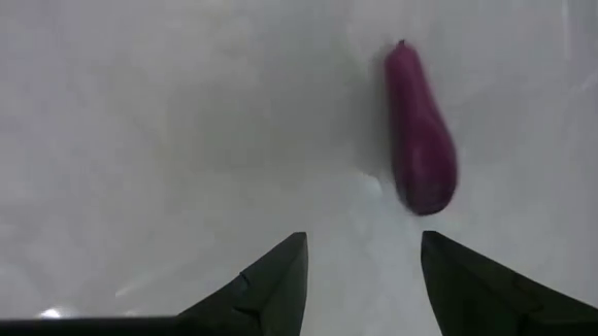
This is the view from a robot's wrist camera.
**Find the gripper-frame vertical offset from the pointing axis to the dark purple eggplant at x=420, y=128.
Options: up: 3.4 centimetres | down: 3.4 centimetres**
up: 3.4 centimetres

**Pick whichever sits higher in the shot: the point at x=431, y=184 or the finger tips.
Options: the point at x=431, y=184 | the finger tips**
the point at x=431, y=184

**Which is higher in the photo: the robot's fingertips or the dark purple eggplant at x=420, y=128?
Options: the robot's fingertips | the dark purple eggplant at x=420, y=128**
the dark purple eggplant at x=420, y=128

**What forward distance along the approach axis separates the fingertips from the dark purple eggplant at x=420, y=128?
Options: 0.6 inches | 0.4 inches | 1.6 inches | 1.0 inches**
1.0 inches

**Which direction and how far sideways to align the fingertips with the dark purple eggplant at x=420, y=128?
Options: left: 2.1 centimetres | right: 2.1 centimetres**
right: 2.1 centimetres

